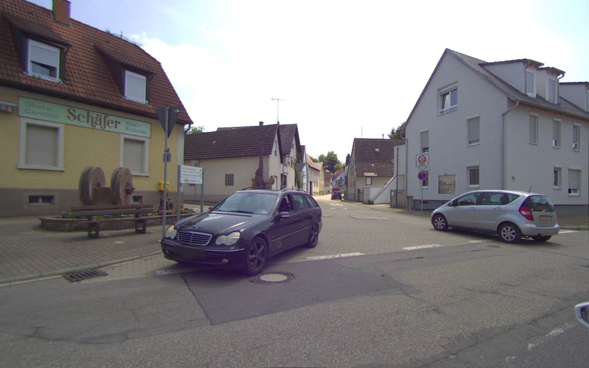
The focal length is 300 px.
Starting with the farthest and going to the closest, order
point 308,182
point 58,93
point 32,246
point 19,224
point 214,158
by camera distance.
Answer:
point 308,182
point 214,158
point 58,93
point 19,224
point 32,246

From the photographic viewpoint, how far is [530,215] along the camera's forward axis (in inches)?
346

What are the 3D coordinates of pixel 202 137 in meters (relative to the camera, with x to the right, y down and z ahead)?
(-9.43, -4.69, 30.14)

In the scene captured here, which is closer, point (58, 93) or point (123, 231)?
point (123, 231)

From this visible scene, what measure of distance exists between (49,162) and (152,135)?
4373mm

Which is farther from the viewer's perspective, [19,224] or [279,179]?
[279,179]

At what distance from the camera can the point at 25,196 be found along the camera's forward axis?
37.2ft

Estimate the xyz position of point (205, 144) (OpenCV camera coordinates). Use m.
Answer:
(-8.64, -3.82, 28.76)

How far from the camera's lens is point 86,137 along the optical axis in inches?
510

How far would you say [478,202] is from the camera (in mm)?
10233

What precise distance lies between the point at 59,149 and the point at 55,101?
1876mm

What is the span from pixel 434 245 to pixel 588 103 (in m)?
24.7

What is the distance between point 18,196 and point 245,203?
32.1 feet

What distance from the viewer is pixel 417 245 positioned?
8.03 m

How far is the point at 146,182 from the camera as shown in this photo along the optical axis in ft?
49.4

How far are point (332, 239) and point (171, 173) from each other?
11.0 metres

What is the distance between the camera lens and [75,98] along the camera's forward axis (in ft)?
41.1

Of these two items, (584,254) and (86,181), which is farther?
(86,181)

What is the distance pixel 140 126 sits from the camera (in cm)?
1482

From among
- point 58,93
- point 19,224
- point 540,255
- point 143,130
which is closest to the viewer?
point 540,255

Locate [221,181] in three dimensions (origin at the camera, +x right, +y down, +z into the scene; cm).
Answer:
(-662, -44, 2649)

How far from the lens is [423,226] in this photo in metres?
11.8

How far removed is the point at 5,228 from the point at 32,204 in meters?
3.69
